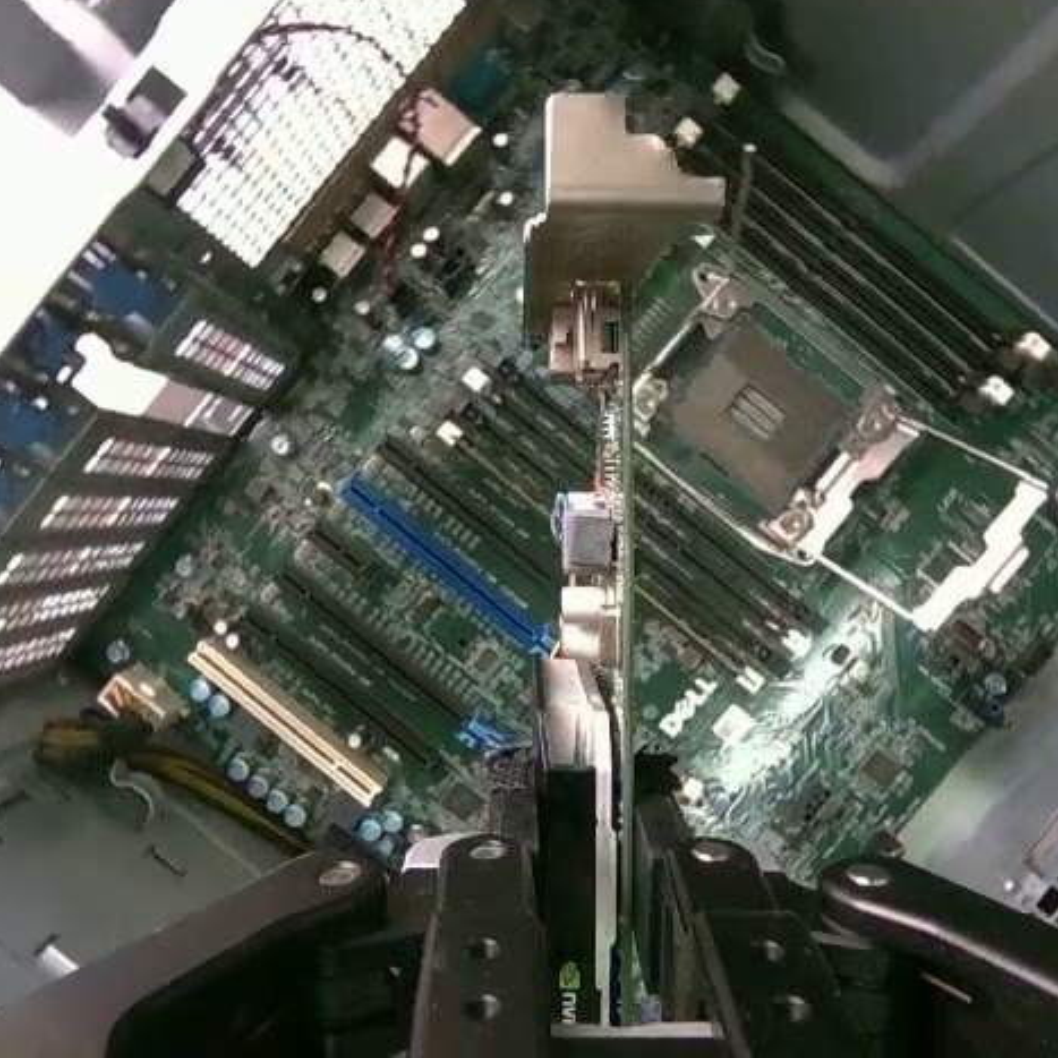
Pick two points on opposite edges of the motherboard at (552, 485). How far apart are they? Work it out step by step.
True size ≈ 30.3 cm
Edges: (290, 282), (936, 784)
Size in pixels = √((936 − 290)² + (784 − 282)²) = 818 px
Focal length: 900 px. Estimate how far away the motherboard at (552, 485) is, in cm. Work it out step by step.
Depth = focal length × true size ÷ size in pixels = 900 × 30.3 ÷ 818 = 33.3 cm
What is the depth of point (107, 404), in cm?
23.2
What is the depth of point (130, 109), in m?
0.184
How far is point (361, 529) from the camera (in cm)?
33.4
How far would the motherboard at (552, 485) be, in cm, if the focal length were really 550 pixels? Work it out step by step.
Depth = focal length × true size ÷ size in pixels = 550 × 30.3 ÷ 818 = 20.4 cm
